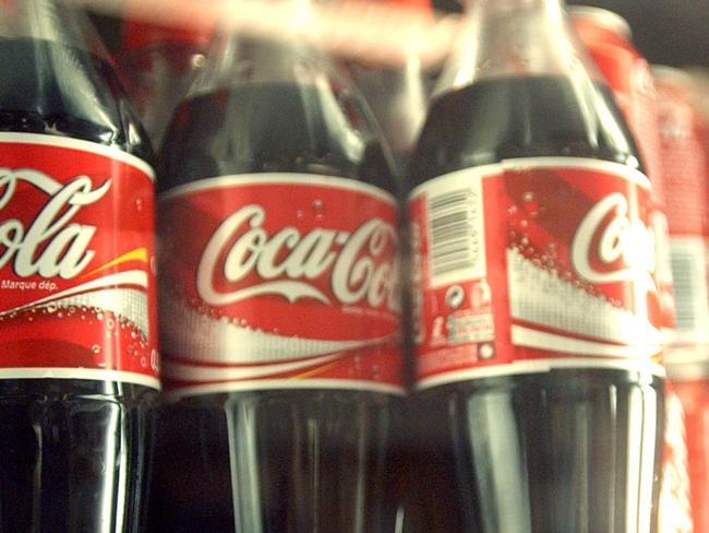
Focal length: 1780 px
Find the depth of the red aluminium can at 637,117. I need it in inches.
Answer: 22.0
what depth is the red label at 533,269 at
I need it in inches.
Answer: 18.6
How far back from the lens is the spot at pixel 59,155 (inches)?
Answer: 17.7
